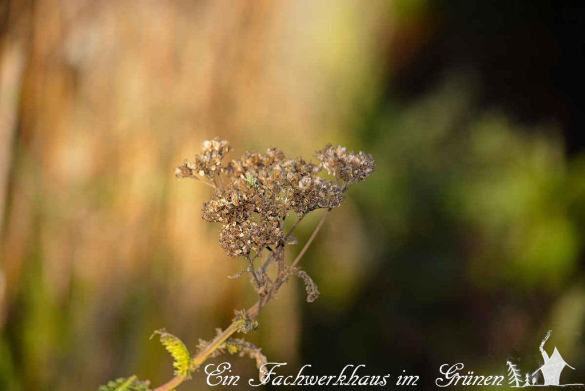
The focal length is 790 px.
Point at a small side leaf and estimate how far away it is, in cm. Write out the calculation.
Position in the image: (176, 351)
Edges: (161, 328), (188, 376)
Size in pixels = sqrt((188 - 161)**2 + (376 - 328)**2) = 55 px
Physical size ~ 1.6 cm
Depth = focal length * physical size / size in pixels = 790 * 1.6 / 55 = 23.0 cm
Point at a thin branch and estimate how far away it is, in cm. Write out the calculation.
Position in the image: (311, 238)
Edges: (292, 267), (331, 208)
Size in pixels = sqrt((331 - 292)**2 + (267 - 208)**2) = 71 px
Physical size ~ 2.0 cm
Depth = focal length * physical size / size in pixels = 790 * 2.0 / 71 = 22.3 cm
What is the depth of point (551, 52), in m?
0.296
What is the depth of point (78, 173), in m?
0.300
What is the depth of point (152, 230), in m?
0.296
